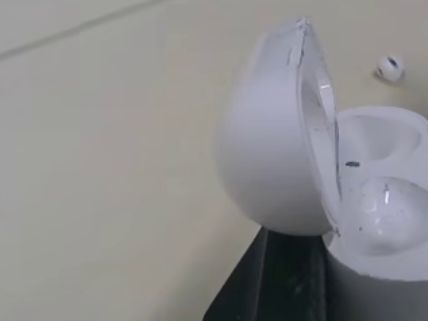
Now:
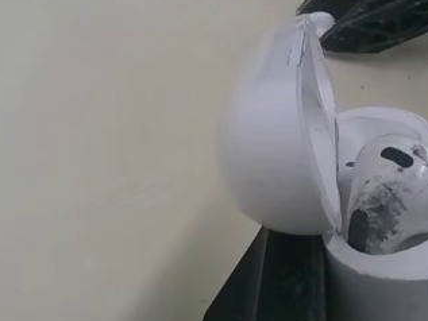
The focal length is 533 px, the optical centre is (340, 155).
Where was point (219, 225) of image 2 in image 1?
hidden
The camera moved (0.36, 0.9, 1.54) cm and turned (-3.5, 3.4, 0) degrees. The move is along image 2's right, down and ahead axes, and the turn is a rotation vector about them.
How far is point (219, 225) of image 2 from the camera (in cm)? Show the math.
Match in image 1: hidden, so can't triangulate
Estimated depth ≈ 16.8 cm
